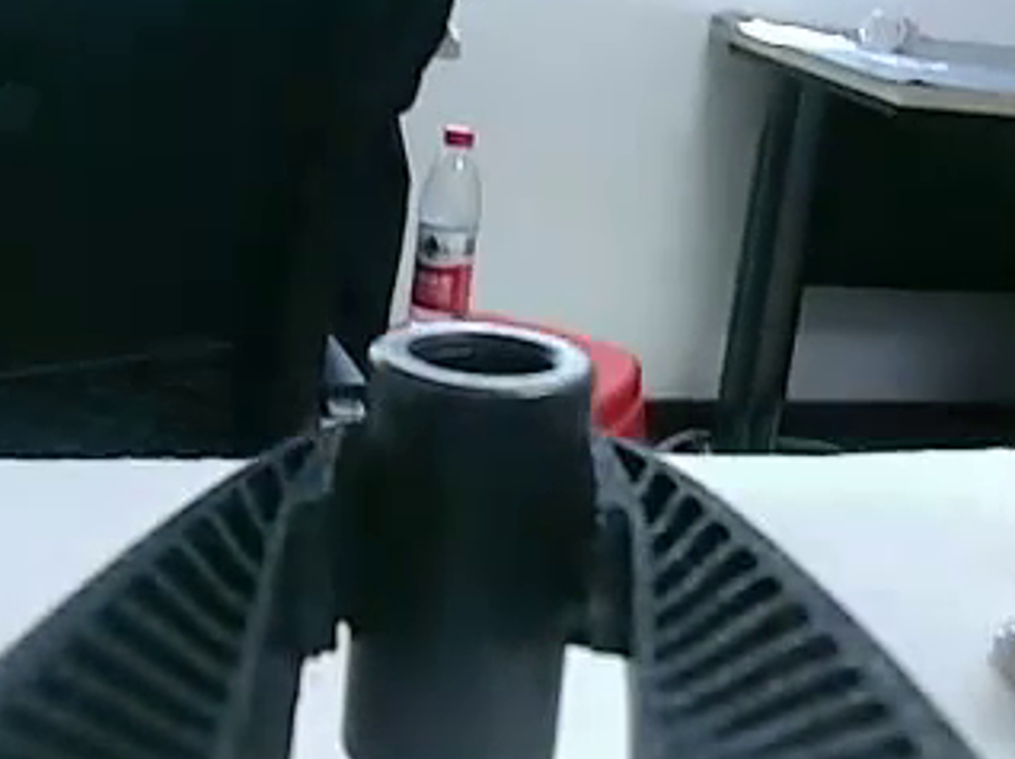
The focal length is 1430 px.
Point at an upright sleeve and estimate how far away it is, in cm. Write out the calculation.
Pixel: (470, 569)
Edges: (352, 554), (590, 573)
Span in the image = √((590 - 352)² + (573 - 554)²) = 239 px
Actual span ≈ 2.0 cm
Distance from the camera = focal length × actual span / span in the image = 1430 × 2.0 / 239 = 12.0 cm
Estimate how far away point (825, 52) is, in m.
1.643
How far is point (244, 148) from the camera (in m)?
0.679
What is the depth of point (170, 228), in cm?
68.2
